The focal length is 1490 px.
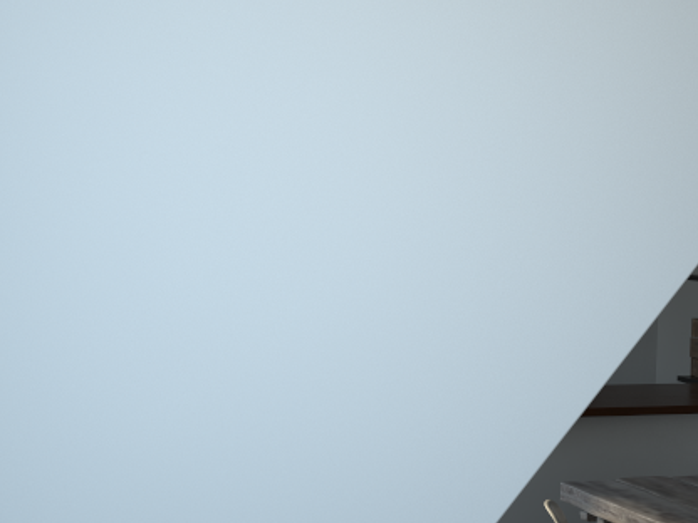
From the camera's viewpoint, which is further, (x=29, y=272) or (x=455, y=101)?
(x=455, y=101)

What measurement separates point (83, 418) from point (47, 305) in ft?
0.28

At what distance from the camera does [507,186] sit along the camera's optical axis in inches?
47.3

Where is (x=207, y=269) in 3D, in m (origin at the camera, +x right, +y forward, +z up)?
(-0.10, 1.12, 0.00)

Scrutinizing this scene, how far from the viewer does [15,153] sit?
42.3 inches

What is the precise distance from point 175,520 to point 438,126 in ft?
1.18

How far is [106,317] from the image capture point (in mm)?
1102

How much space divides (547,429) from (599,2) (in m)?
0.36

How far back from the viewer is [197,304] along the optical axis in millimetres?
1123

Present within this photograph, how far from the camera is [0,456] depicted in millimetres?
1084

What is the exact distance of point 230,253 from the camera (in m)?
1.13

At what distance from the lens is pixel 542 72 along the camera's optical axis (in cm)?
121

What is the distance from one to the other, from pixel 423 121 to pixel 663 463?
18.1 ft

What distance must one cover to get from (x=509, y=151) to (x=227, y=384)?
291 mm

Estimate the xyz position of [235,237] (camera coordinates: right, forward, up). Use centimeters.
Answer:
(-8, 113, 2)

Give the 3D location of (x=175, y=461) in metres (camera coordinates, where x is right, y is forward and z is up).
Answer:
(-0.13, 1.12, -0.15)

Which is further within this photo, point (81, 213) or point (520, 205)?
point (520, 205)

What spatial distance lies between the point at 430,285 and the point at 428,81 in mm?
162

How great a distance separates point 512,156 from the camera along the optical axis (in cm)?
120

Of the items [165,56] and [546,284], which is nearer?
[165,56]

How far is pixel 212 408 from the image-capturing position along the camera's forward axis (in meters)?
1.13
